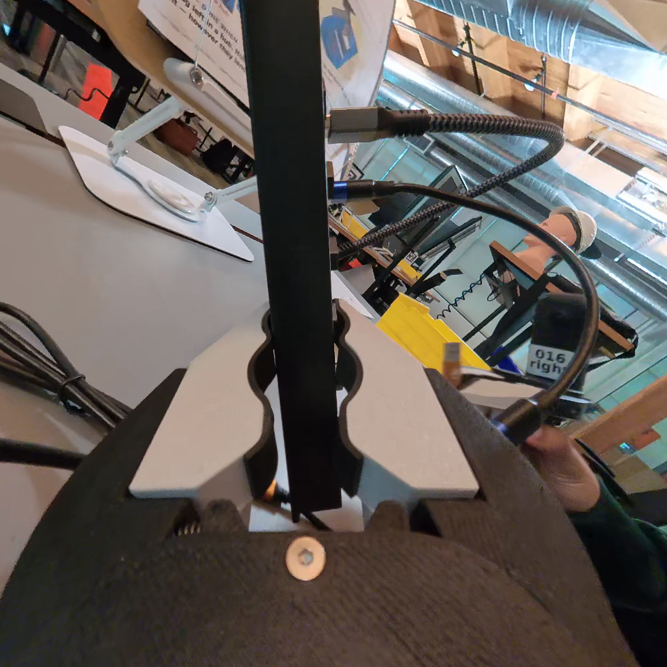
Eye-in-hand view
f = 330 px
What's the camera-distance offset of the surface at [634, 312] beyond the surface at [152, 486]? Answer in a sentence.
From the viewpoint, the surface at [634, 312] is farther than the surface at [152, 486] by approximately 514.3 centimeters.

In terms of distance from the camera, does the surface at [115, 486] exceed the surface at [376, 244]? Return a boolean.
false

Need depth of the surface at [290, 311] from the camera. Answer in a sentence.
From where the picture was taken, the surface at [290, 311] is about 10.3 centimeters away.

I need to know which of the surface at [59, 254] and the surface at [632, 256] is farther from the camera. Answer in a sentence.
Of the surface at [59, 254] and the surface at [632, 256], the more distant from the viewpoint is the surface at [632, 256].

